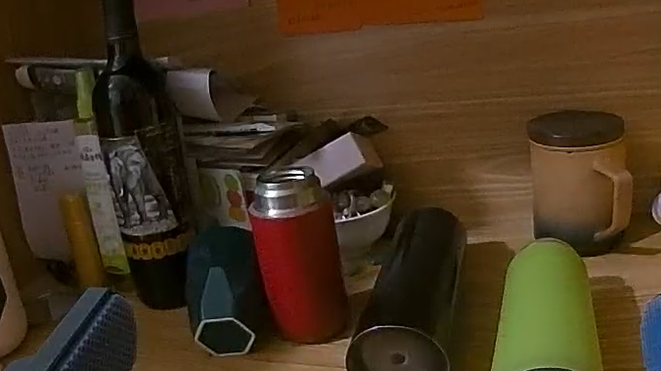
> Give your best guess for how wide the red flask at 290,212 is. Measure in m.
roughly 0.06 m
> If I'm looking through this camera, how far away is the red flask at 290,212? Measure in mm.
roughly 411 mm
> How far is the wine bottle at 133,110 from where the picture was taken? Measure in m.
roughly 0.47 m
